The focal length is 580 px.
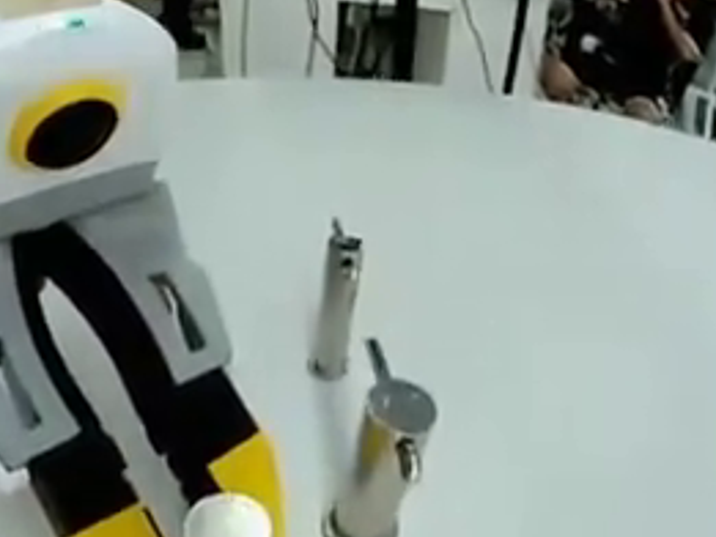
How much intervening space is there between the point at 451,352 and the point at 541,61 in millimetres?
2185

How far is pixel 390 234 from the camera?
34.5 centimetres

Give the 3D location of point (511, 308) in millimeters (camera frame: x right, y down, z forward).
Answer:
(83, 18, 304)

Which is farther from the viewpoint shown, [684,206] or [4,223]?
[684,206]

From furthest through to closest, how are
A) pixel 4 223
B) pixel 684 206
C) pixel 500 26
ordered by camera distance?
1. pixel 500 26
2. pixel 684 206
3. pixel 4 223

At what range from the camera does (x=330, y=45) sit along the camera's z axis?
1.968 meters

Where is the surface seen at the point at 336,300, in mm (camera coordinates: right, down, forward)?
(-8, 12, 218)

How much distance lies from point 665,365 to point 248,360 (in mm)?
227

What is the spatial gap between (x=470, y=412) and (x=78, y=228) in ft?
0.557

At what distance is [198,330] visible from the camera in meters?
0.161

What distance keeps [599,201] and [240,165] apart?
28.3 centimetres

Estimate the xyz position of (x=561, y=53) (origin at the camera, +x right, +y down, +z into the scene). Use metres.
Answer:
(0.846, -0.876, 2.124)

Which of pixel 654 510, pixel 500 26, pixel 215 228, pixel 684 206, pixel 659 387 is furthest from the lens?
pixel 500 26

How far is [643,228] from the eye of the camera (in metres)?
0.424

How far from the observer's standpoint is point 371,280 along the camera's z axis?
0.304 m

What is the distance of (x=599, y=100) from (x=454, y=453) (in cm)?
227.3

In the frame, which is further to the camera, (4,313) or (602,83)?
(602,83)

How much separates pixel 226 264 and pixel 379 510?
0.174 meters

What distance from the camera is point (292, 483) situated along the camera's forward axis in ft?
0.643

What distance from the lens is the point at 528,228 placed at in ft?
1.250

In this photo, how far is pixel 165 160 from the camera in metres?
0.397

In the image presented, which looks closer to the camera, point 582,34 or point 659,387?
point 659,387

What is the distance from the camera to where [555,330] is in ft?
0.971
